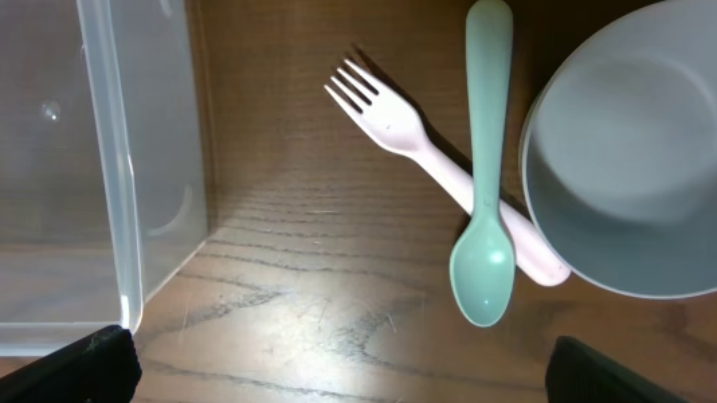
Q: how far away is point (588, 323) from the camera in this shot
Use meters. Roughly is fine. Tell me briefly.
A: Estimated at 0.24 meters.
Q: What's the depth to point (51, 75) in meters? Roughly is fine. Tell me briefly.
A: It's 0.23 meters away.
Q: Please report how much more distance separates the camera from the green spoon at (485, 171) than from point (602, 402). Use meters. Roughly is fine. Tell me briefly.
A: About 0.15 meters.
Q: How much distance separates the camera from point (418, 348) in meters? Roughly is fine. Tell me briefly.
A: Around 0.25 meters.
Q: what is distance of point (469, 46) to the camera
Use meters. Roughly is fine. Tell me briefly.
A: Close to 0.22 meters.
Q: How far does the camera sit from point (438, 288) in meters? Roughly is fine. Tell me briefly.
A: 0.25 meters, roughly.
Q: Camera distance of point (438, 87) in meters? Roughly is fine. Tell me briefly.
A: Around 0.22 meters.
